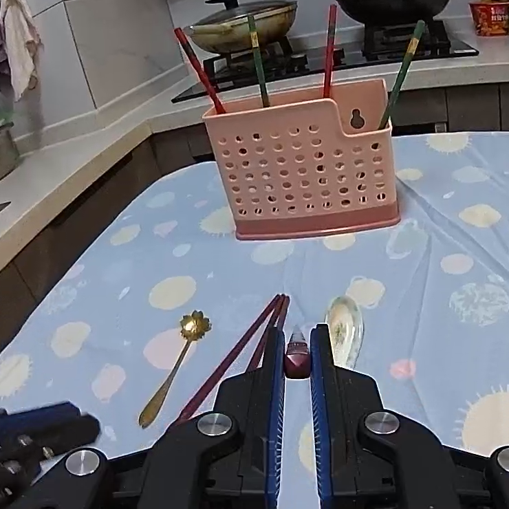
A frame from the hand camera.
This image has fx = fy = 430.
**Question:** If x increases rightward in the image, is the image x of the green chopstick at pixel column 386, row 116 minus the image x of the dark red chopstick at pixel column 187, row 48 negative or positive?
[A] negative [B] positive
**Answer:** B

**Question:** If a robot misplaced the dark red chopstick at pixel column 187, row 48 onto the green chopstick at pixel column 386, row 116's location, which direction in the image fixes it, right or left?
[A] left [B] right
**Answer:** A

